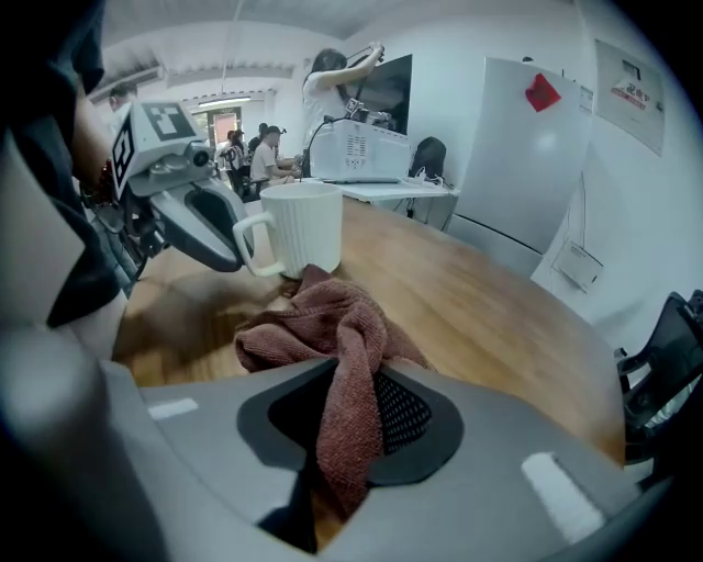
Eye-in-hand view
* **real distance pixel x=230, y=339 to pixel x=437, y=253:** 32.0 cm
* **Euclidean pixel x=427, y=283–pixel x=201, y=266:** 33.7 cm
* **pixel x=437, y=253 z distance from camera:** 27.7 cm
